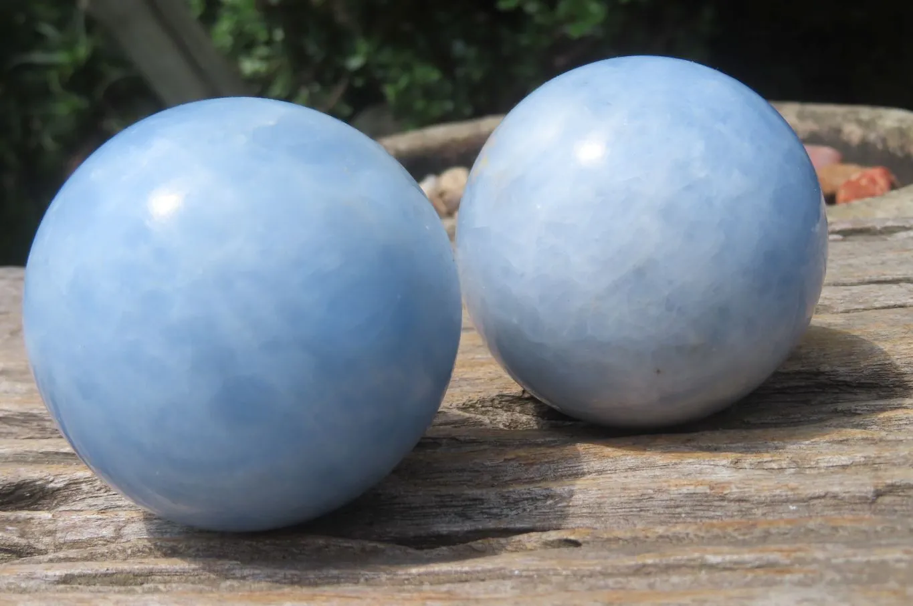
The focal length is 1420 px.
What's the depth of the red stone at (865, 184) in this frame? approximately 49.9 centimeters
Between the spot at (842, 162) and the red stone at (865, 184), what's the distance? approximately 3.4 centimeters
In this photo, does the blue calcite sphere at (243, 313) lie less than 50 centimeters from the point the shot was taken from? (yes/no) yes
